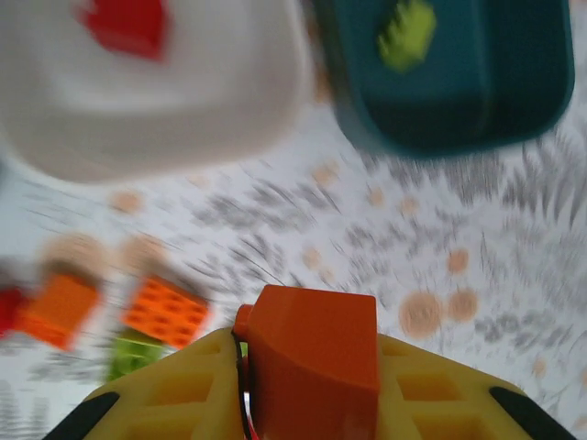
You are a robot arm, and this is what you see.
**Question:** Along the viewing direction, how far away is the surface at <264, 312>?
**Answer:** 0.084 meters

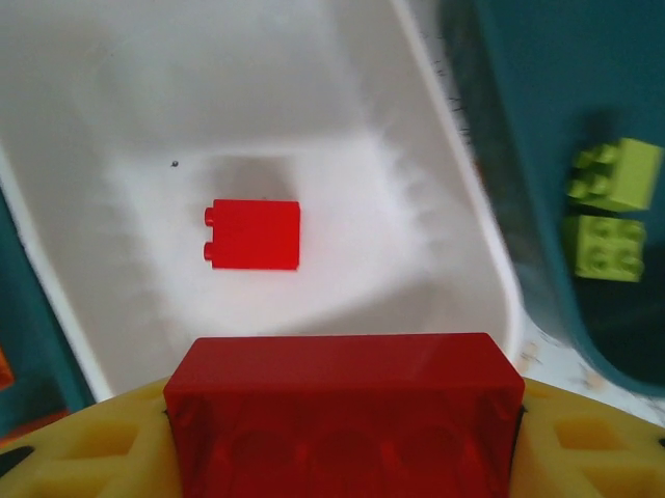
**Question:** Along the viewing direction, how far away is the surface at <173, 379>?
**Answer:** 0.073 meters

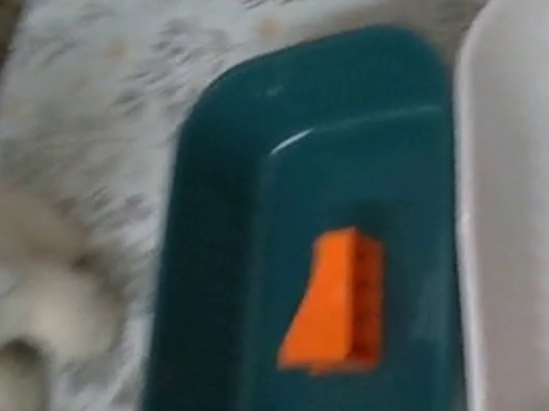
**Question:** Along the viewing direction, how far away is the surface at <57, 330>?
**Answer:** 0.512 meters

